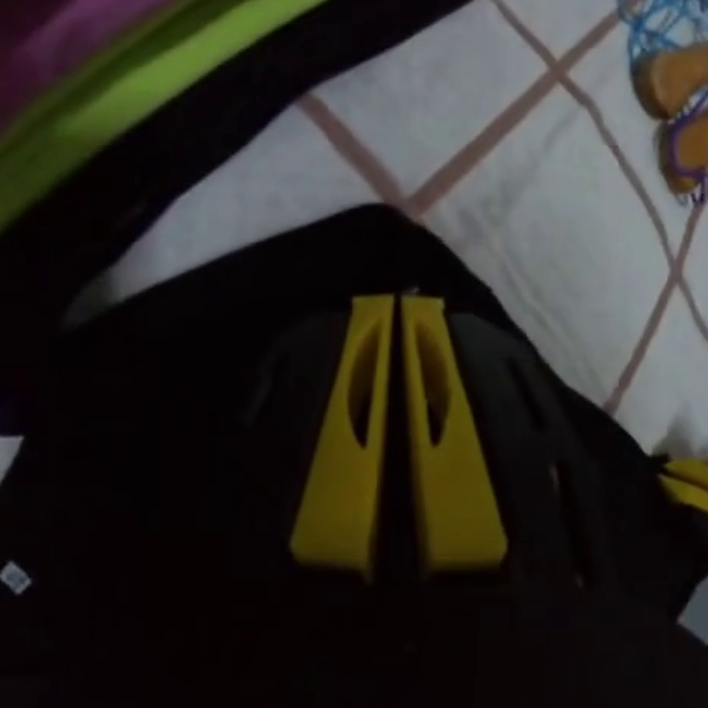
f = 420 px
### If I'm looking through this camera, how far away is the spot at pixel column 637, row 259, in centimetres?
Looks like 32.2 centimetres.

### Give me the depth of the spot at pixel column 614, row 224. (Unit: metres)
Roughly 0.312 metres.

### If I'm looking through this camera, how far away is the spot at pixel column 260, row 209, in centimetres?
23.1 centimetres or so.

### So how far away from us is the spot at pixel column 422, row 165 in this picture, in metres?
The camera is 0.258 metres from the spot at pixel column 422, row 165.

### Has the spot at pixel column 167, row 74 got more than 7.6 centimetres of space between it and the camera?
Yes

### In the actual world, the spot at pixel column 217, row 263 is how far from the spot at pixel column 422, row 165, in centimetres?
Roughly 14.6 centimetres.

